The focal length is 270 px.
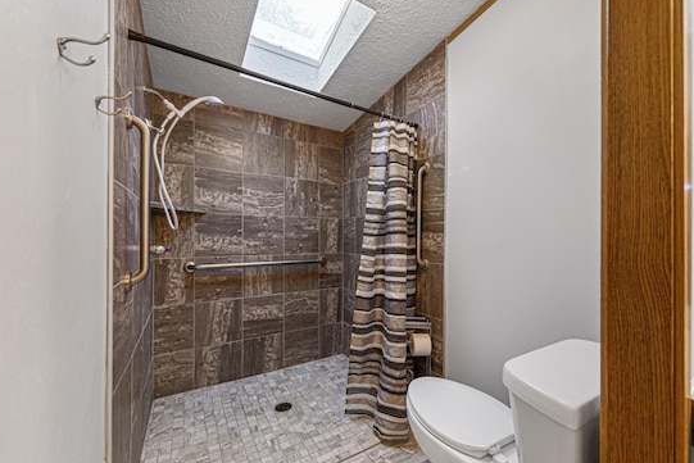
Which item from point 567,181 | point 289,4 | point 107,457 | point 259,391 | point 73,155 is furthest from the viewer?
point 259,391

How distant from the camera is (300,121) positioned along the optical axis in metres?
2.49

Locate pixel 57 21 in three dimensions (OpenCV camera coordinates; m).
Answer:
(-0.56, -0.40, 0.56)

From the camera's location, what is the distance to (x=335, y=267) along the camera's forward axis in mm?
2621

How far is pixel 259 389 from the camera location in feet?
6.58

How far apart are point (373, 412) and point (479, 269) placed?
1.12 m

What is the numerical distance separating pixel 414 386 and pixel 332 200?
1783 mm

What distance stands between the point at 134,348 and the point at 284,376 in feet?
4.16

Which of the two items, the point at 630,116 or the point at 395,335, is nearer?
the point at 630,116

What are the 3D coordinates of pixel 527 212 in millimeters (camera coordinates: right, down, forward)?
(780, -77, 1172)

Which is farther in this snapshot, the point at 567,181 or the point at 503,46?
the point at 503,46

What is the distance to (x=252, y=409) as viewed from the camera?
69.0 inches

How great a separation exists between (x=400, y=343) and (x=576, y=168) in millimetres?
1161

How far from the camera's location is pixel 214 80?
191cm

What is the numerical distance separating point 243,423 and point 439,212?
176 cm

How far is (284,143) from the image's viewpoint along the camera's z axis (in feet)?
7.95

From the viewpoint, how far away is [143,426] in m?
1.42

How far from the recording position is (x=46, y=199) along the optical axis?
0.50m

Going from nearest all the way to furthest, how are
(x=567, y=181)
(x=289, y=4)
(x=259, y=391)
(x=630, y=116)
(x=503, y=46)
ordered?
1. (x=630, y=116)
2. (x=567, y=181)
3. (x=503, y=46)
4. (x=289, y=4)
5. (x=259, y=391)

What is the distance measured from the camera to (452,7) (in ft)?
4.64

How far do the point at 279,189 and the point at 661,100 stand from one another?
2.25 metres

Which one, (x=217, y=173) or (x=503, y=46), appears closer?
(x=503, y=46)

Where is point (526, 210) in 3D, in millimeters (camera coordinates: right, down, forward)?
(778, -83, 1178)
